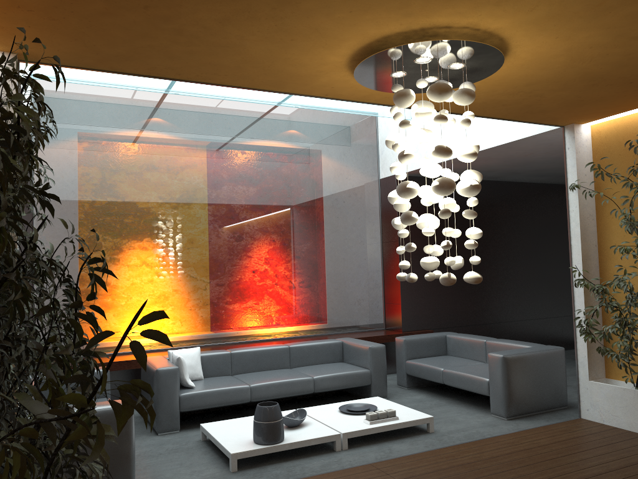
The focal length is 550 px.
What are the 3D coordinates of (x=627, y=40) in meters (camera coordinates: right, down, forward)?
(1.99, -1.28, 3.55)

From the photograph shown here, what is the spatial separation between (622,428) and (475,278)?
2.95 metres

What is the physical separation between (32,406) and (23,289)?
0.42 metres

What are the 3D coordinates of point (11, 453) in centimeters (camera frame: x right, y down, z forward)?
(-95, 66, 172)

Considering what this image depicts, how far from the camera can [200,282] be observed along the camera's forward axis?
7541 millimetres

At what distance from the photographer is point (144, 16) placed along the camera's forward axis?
300cm

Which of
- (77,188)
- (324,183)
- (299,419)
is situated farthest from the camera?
(324,183)

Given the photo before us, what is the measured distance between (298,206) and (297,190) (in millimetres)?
244

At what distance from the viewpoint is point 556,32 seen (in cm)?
339

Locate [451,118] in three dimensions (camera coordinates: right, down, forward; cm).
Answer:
(94, -85, 390)

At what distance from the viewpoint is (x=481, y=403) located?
20.9ft

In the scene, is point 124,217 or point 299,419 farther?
point 124,217

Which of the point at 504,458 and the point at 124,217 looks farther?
the point at 124,217

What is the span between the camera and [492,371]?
18.9ft

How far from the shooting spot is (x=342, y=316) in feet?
27.8

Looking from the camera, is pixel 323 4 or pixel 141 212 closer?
pixel 323 4

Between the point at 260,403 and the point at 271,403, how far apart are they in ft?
0.31

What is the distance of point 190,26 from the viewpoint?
10.3 feet

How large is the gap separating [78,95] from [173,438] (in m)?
4.40

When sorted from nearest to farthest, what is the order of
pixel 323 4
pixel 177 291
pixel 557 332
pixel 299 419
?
pixel 323 4 → pixel 299 419 → pixel 177 291 → pixel 557 332

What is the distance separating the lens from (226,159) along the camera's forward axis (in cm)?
781

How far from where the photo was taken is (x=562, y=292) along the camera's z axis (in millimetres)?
9939

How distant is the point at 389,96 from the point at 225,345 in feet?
14.3
